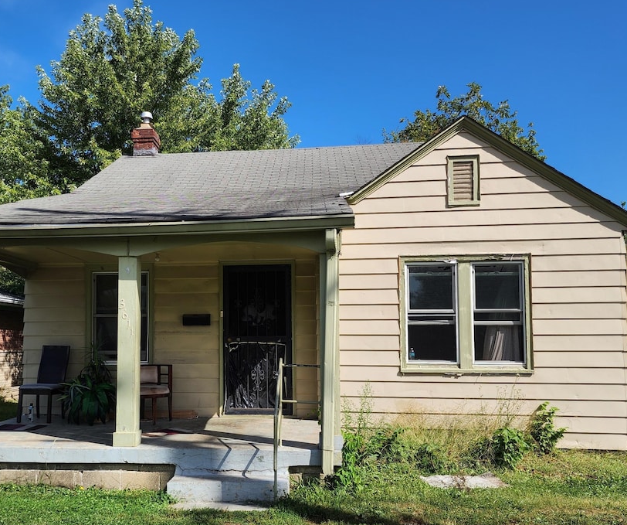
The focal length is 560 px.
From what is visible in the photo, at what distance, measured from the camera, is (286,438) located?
6301 millimetres

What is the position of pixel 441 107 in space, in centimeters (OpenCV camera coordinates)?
(450, -548, 1987)

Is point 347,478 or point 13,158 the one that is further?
point 13,158

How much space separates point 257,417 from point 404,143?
554 centimetres

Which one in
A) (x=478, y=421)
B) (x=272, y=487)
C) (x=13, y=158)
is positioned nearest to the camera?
(x=272, y=487)

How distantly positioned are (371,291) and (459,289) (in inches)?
43.6

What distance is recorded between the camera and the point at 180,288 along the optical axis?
26.2 feet

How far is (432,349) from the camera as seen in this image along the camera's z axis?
285 inches

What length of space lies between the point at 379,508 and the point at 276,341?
318 cm

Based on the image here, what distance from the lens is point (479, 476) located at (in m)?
6.29

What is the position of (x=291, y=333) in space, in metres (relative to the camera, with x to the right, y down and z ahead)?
(-0.31, 1.00, 7.86)

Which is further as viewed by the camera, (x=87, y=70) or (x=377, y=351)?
(x=87, y=70)

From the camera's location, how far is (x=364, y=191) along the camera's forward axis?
7.39 metres

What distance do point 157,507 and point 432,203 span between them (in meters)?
4.82

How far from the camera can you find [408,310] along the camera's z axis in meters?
7.28

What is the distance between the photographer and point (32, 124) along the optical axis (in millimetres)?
18494

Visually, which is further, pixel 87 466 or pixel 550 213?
pixel 550 213

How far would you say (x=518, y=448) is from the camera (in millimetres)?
6561

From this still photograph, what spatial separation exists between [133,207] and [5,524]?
11.4 ft

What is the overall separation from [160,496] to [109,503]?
1.59 ft

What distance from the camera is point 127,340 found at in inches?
231

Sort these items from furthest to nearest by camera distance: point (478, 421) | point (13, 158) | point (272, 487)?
point (13, 158) → point (478, 421) → point (272, 487)

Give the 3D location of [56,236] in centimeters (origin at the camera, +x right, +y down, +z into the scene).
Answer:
(-275, -28, 582)
